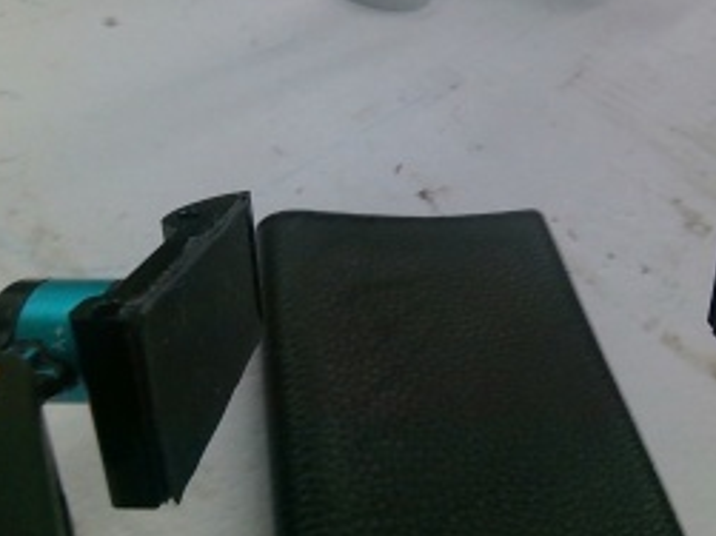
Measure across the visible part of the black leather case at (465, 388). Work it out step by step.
True size ≈ 9.1 cm
Edge pixels: (268, 391), (613, 387)
Size in the image = √((613 - 268)² + (391 - 387)²) = 345 px
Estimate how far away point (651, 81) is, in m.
0.34
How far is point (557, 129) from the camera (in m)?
0.28
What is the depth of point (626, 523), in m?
0.14
